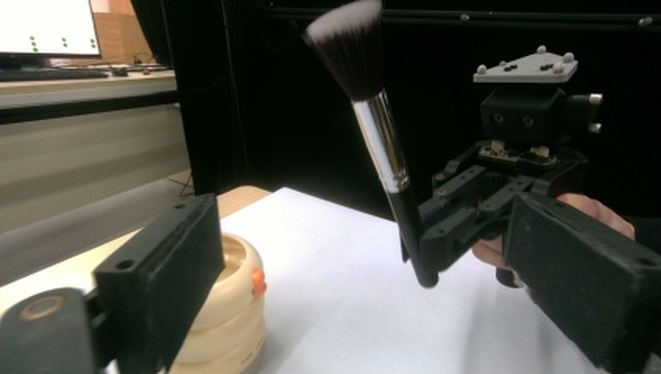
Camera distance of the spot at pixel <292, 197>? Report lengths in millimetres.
618 mm.

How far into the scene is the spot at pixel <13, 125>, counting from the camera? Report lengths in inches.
I'd say 45.6 in.

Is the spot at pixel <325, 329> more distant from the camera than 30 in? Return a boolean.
false

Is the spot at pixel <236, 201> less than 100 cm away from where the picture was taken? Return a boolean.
true

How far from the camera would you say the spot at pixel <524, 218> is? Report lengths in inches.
Depth: 3.3 in.

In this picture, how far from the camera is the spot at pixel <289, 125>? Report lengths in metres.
1.450 m, roughly.

